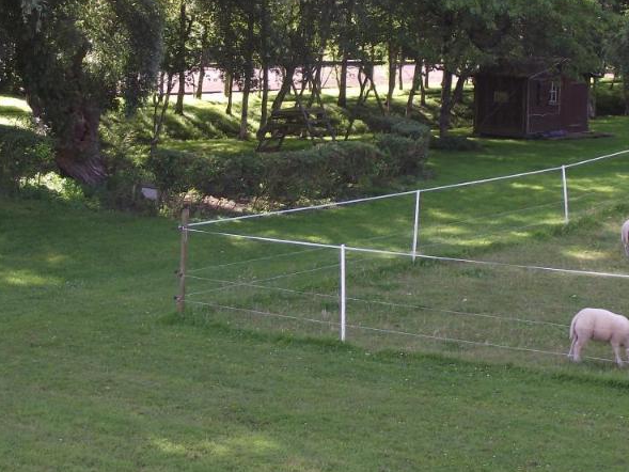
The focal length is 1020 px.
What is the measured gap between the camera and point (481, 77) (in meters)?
37.5

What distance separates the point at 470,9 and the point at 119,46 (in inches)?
466

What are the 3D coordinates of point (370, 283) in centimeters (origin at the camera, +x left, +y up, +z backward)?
(-87, -73, -1593)

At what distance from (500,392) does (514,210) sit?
38.9 feet

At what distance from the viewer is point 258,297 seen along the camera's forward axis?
1515cm

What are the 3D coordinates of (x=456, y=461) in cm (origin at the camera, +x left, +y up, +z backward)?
(-125, -197, -914)

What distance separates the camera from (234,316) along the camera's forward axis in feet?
46.6

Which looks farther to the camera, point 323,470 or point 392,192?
point 392,192

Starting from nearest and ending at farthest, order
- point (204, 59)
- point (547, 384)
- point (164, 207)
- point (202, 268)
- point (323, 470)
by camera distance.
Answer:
point (323, 470) → point (547, 384) → point (202, 268) → point (164, 207) → point (204, 59)

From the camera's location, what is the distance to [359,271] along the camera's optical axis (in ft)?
54.3

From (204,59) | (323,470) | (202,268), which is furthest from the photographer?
(204,59)

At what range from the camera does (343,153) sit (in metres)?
23.9

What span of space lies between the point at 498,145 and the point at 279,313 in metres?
22.3

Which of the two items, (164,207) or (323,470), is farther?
(164,207)

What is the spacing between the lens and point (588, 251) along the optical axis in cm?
1822

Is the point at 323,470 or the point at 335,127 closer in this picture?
the point at 323,470

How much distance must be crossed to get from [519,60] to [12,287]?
22712 mm

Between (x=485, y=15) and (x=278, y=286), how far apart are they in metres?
17.6

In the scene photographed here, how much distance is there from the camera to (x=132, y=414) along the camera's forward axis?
34.3 ft

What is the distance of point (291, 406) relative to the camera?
34.8 ft

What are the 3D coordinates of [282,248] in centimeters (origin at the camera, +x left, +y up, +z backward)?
(59, -22, -1897)

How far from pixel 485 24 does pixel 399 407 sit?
22.9 m

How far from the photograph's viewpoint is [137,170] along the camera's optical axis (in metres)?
22.4
